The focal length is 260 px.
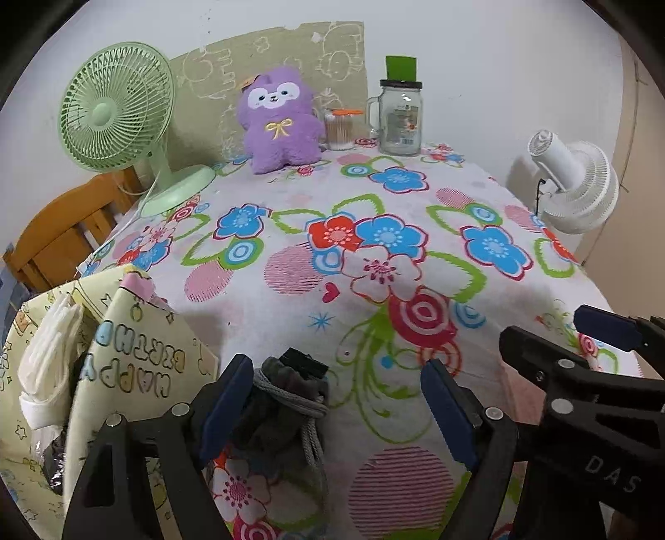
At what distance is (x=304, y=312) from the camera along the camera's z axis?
7.47 inches

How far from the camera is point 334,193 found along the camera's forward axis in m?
0.309

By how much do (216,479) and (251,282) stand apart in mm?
160

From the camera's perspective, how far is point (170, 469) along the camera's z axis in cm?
4.4

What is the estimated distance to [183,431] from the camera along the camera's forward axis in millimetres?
61

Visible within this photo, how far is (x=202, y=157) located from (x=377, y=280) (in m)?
0.510

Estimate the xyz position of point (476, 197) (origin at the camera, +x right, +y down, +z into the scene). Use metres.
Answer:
(0.191, -0.125, 0.290)

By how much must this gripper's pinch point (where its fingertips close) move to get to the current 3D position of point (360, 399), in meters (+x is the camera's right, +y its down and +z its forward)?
(0.015, 0.030, 0.013)

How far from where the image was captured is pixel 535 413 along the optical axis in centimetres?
10.9

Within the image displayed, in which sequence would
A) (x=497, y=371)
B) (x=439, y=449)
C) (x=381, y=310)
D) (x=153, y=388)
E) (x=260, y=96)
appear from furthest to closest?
(x=260, y=96) > (x=381, y=310) > (x=497, y=371) > (x=439, y=449) > (x=153, y=388)

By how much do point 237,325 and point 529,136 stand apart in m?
0.844

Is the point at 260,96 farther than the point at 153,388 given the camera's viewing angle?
Yes

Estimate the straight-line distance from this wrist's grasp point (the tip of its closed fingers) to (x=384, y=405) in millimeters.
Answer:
45

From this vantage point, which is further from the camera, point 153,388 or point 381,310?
point 381,310

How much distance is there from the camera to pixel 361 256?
8.84 inches

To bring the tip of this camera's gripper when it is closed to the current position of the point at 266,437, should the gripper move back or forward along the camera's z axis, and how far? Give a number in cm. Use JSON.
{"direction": "back", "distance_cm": 2.1}

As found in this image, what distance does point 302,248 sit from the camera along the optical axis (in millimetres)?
238

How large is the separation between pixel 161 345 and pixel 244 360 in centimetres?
5.0

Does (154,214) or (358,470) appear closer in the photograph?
(358,470)

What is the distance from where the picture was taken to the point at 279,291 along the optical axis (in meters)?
0.206

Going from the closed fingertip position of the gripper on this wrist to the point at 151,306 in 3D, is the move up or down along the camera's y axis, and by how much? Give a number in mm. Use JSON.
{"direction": "up", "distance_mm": 27}

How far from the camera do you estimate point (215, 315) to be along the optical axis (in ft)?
0.635

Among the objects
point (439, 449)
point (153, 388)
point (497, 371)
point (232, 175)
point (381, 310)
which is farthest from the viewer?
point (232, 175)

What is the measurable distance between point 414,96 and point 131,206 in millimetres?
643

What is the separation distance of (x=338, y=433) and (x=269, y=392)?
49mm

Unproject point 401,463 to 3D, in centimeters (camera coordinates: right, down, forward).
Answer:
(3.7, 9.5, 11.4)

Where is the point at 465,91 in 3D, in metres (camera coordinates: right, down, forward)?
(0.304, -0.466, 0.402)
